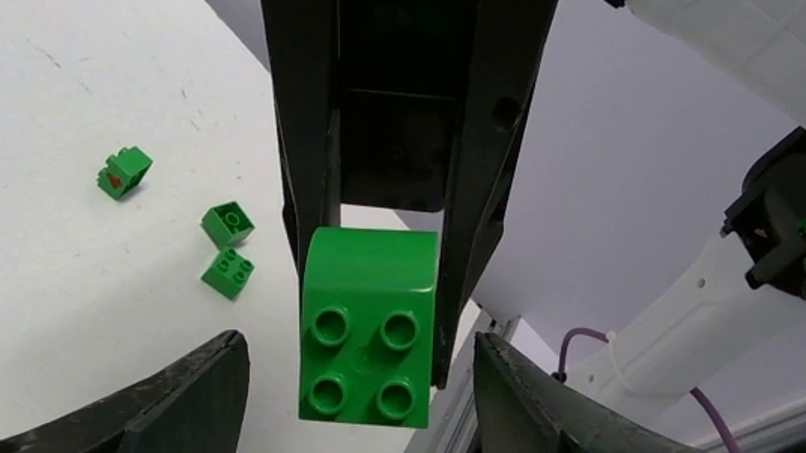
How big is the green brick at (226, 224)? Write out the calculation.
Real size: about 3.8 cm
Endpoints: (214, 208), (239, 241)
Apparent size = sqrt((239 - 214)^2 + (241 - 208)^2) = 41 px
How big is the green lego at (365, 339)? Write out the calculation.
Real size: about 4.7 cm
Endpoints: (361, 422), (372, 230)
Apparent size = sqrt((372 - 361)^2 + (422 - 230)^2) = 192 px
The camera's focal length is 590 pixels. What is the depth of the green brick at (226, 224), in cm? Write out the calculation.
Depth = focal length * real size / apparent size = 590 * 3.8 / 41 = 54.7 cm
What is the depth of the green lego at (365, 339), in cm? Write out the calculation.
Depth = focal length * real size / apparent size = 590 * 4.7 / 192 = 14.4 cm
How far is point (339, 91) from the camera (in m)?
0.18
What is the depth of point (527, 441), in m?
0.09
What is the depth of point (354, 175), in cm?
21.7
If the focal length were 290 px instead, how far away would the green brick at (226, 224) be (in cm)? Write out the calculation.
Depth = focal length * real size / apparent size = 290 * 3.8 / 41 = 26.9 cm
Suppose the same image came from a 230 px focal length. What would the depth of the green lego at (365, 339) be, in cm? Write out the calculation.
Depth = focal length * real size / apparent size = 230 * 4.7 / 192 = 5.6 cm
